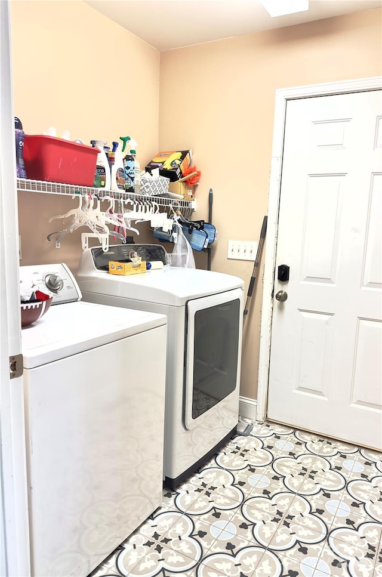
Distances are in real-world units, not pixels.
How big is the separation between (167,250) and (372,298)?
4.62ft

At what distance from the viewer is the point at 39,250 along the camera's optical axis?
2.13 metres

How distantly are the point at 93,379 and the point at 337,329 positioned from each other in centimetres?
161

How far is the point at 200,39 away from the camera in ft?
8.65

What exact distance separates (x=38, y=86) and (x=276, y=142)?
136cm

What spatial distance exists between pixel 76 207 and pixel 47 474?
147 cm

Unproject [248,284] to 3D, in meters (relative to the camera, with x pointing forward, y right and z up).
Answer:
(2.73, 0.38, 0.03)

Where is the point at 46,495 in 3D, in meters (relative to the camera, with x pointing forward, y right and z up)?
(1.29, -0.45, -0.65)

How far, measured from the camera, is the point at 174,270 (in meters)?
2.45

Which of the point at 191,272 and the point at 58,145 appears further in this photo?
the point at 191,272

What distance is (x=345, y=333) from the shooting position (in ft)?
8.04

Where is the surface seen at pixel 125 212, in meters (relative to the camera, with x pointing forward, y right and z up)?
(2.46, -0.39, 0.45)

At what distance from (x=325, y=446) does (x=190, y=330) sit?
124 centimetres

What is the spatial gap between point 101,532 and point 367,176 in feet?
7.07

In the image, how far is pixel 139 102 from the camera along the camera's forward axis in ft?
8.90

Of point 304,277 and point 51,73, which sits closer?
point 51,73

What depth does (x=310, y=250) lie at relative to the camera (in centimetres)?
249

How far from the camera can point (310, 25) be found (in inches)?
92.2

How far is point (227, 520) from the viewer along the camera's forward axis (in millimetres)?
1845

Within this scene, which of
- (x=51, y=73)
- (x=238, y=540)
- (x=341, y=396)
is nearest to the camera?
(x=238, y=540)

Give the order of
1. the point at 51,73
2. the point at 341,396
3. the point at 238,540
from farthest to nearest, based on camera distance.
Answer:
the point at 341,396 > the point at 51,73 > the point at 238,540

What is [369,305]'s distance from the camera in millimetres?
2367
